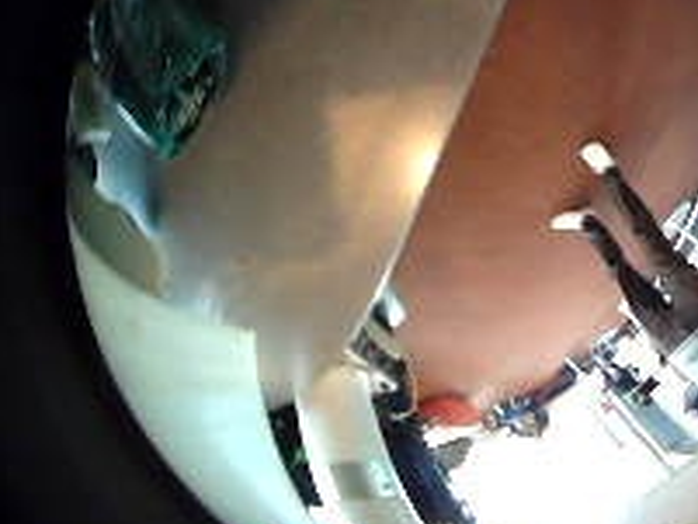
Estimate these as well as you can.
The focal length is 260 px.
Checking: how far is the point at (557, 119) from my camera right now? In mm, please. The point at (557, 119) sits 676 mm from the camera.
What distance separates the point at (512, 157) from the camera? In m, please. Seen from the camera, the point at (512, 157) lies at a depth of 0.832 m.
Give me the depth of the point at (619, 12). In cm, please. Relative to the camera, the point at (619, 12) sits at a depth of 27.2 cm.
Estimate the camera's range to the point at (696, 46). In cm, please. The point at (696, 46) appears at a camera distance of 12.5 cm.
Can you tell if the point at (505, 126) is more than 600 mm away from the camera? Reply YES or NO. YES.
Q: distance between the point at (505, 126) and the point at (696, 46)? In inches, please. The point at (505, 126) and the point at (696, 46) sit about 51.8 in from each other.
